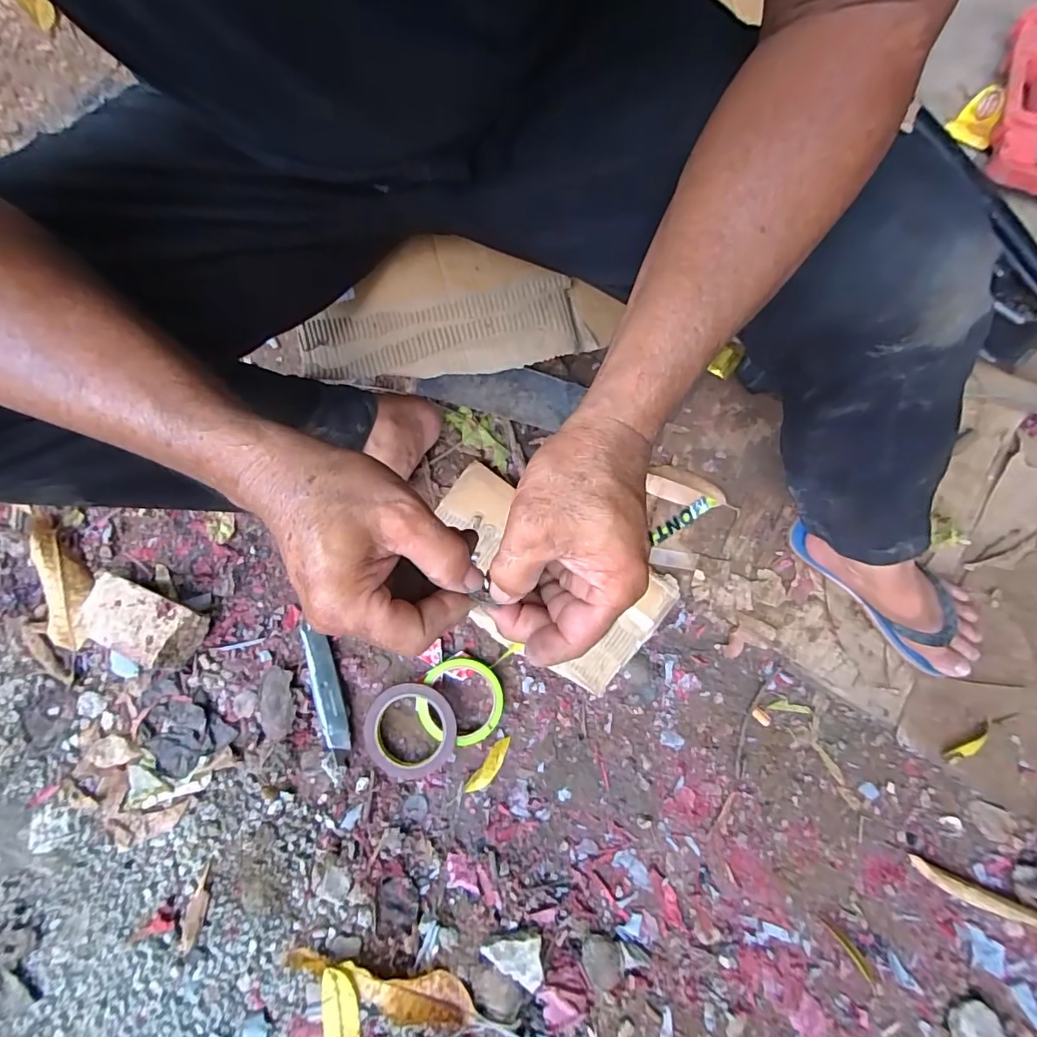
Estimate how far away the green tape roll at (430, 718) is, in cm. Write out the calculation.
Endpoints: (459, 656), (459, 747)
Physical size ≈ 10.5 cm
Apparent size = 747 - 656 = 91 px
Focal length ≈ 510 px
Distance from the camera = focal length * physical size / apparent size = 510 * 10.5 / 91 = 58.8 cm
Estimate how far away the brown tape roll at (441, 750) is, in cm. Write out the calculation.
Endpoints: (409, 682), (409, 780)
Physical size ≈ 11.2 cm
Apparent size = 780 - 682 = 98 px
Distance from the camera = focal length * physical size / apparent size = 510 * 11.2 / 98 = 58.3 cm
